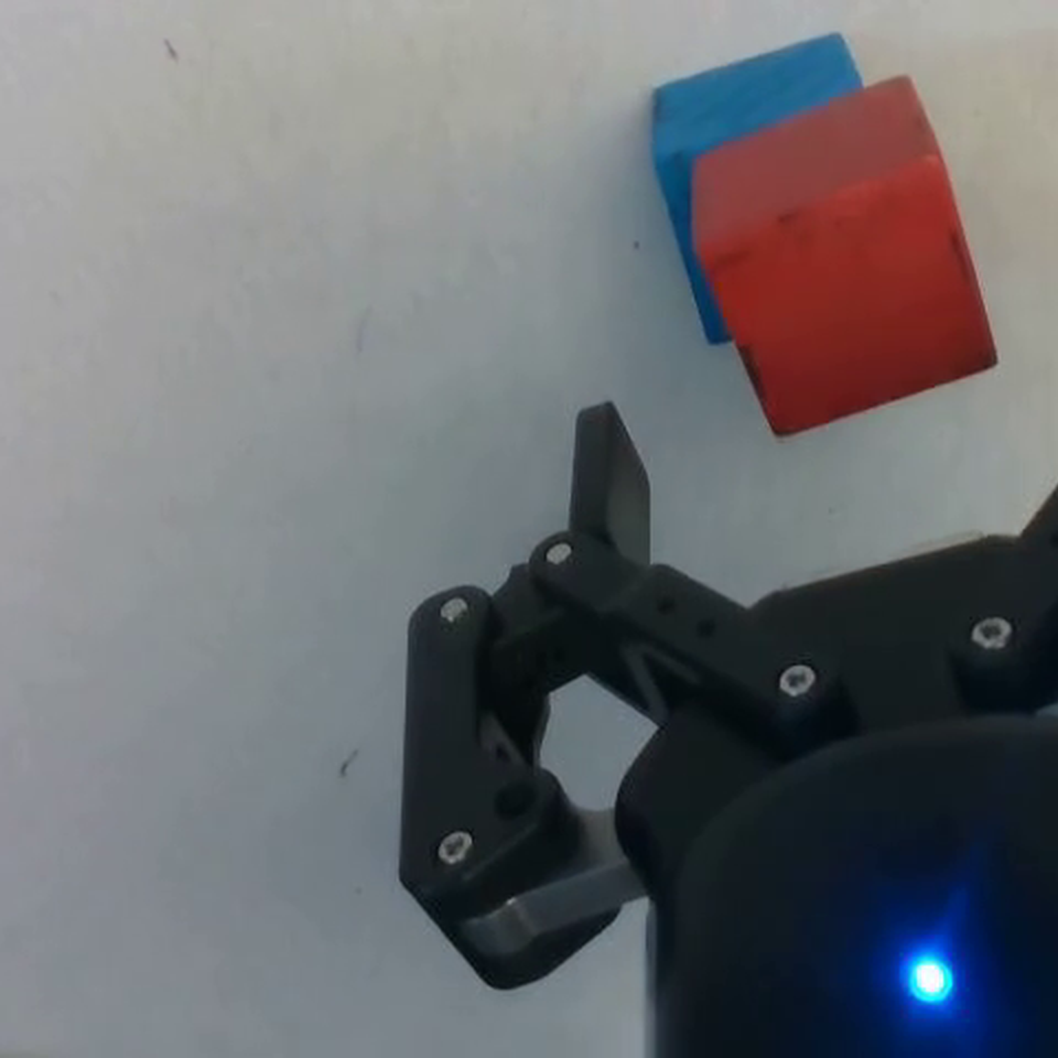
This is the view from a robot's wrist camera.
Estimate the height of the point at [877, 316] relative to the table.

0.107 m.

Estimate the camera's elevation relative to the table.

0.342 m.

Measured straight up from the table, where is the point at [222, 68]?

0.000 m.

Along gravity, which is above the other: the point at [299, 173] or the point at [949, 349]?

The point at [949, 349].

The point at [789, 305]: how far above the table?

0.107 m.

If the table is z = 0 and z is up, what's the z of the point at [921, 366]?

0.107 m.

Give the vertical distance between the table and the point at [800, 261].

0.107 m.

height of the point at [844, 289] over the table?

0.107 m.

